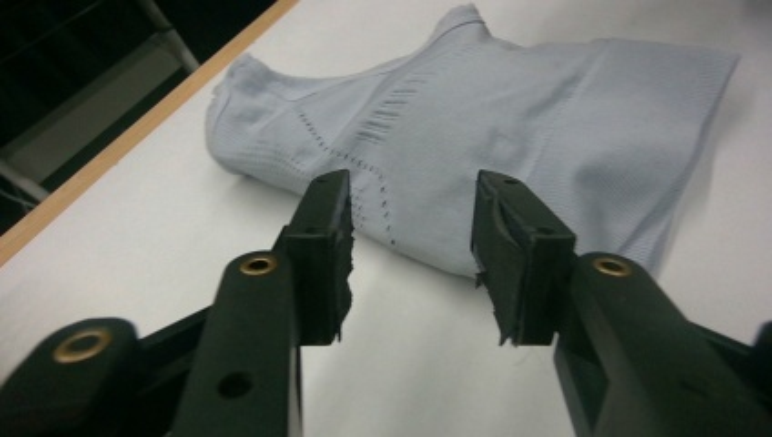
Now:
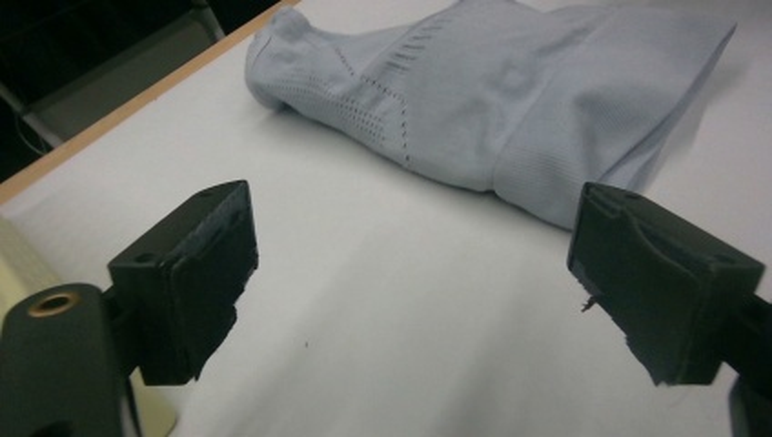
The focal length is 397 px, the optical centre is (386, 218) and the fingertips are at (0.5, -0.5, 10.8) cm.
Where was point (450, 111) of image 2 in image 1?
[435, 191]
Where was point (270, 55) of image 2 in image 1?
[231, 117]
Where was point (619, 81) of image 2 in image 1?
[622, 143]
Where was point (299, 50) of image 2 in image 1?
[263, 104]
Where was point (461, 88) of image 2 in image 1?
[445, 164]
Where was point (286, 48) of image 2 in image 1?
[249, 105]
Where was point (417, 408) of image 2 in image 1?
out of view
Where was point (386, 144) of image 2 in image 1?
[368, 225]
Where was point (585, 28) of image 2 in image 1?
[575, 75]
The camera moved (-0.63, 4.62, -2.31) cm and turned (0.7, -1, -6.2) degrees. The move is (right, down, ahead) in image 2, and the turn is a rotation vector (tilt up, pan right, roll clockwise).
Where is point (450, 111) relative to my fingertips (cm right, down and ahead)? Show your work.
In image 1: (435, 191)
Lens distortion: small
Corrected for the turn = (435, 191) rotated by (-0.7, 1, 6.2) degrees = (444, 202)
Shift in y = 202 − 111 = 91 px
Pixels from centre = 202 − 218 = -16 px
Depth = (focal length × move down − pixels from centre × move ahead) / shift = (397 × 4.62 − (-16) × (-2.31)) / 91 = (1834.14 − 36.96) / 91 = 1797.18 / 91 = 19.7 cm
Right of the camera = (x − centre x) × depth / focal length = (450 − 386) × 19.7 / 397 = 3.2 cm
Down from the camera = (y − centre y) × depth / focal length = (111 − 218) × 19.7 / 397 = -5.3 cm
Offset = (right, down, depth) − fingertips = (3.2, -5.3, 19.7) − (0.5, -0.5, 10.8) = (2.7, -4.8, 8.9) cm
If I closed now, would that point be between the fingertips? no
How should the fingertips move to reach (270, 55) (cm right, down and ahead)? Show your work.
In image 1: (231, 117)
Lens distortion: small
Corrected for the turn = (231, 117) rotated by (-0.7, 1, 6.2) degrees = (251, 107)
Shift in y = 107 − 55 = 52 px
Pixels from centre = 107 − 218 = -111 px
Depth = (focal length × move down − pixels from centre × move ahead) / shift = (397 × 4.62 − (-111) × (-2.31)) / 52 = (1834.14 − 256.41) / 52 = 1577.73 / 52 = 30.3 cm
Right of the camera = (x − centre x) × depth / focal length = (270 − 386) × 30.3 / 397 = -8.9 cm
Down from the camera = (y − centre y) × depth / focal length = (55 − 218) × 30.3 / 397 = -12.4 cm
Offset = (right, down, depth) − fingertips = (-8.9, -12.4, 30.3) − (0.5, -0.5, 10.8) = (-9.4, -11.9, 19.5) cm
If I closed now, would that point be between the fingertips? no
